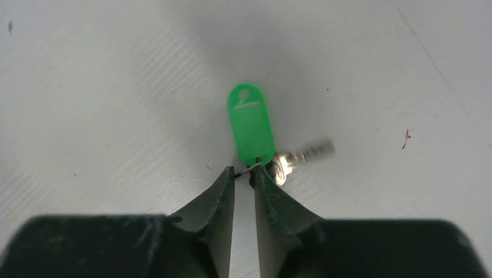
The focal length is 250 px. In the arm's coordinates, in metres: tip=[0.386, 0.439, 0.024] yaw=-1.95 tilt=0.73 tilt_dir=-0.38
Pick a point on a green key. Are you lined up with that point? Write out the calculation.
Green key: at (246, 105)
Where the gripper would land if lowered vertically: (243, 169)
Error right in the image: about 0.002 m
Error up in the image: about 0.038 m
Image right, in the arm's axes = (cos(yaw), sin(yaw)) = (cos(-1.95), sin(-1.95)) = (-0.370, -0.929)
Image up, in the arm's axes = (-sin(yaw), cos(yaw)) = (0.929, -0.370)
Move = error right * image right + error up * image up = 0.002 * (-0.370, -0.929) + 0.038 * (0.929, -0.370) = (0.035, -0.016) m
Goal = tip + move = (0.386, 0.439) + (0.035, -0.016) = (0.421, 0.423) m
Length of the move = sqrt(0.035^2 + (-0.016)^2) = 0.038 m
Lined up (within 0.02 m)? 0.038 >= 0.02, so no
